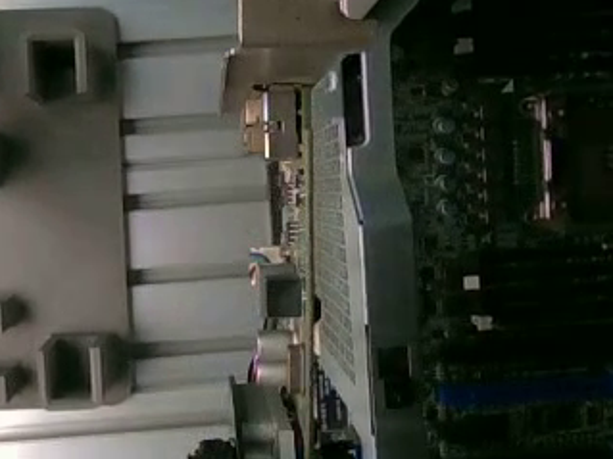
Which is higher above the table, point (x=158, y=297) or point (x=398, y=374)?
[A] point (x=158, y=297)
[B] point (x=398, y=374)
[B] point (x=398, y=374)

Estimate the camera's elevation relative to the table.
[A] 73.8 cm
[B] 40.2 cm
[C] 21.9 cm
[B] 40.2 cm

